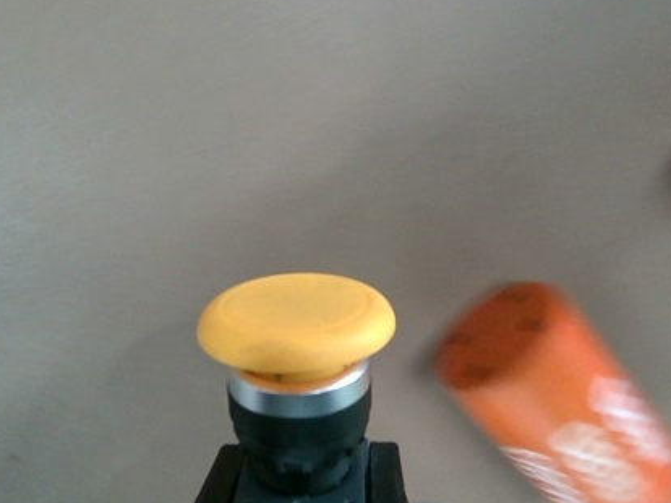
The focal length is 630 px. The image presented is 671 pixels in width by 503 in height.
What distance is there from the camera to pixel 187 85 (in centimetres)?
17.9

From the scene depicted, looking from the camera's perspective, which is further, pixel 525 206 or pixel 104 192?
pixel 525 206

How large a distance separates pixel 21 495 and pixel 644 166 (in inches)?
9.17

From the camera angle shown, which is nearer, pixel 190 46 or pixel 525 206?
pixel 190 46

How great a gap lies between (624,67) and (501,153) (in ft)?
0.16

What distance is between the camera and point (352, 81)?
185 millimetres

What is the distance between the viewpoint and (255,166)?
0.616 feet

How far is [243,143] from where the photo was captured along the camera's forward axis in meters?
0.18

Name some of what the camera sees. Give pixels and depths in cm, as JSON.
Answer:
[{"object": "yellow button", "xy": [297, 351], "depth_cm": 11.7}]

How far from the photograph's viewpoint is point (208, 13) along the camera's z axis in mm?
174

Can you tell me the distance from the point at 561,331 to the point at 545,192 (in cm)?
4.9

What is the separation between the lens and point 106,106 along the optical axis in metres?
0.18

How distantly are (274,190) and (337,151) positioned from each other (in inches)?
0.88

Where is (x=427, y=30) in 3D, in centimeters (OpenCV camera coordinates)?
(2.7, -6.6, 18.4)

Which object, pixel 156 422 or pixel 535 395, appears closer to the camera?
pixel 535 395

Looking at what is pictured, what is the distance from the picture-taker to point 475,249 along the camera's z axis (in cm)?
20.7

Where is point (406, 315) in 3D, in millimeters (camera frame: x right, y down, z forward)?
(24, 21, 210)

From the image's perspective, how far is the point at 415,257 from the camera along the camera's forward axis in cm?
20.4
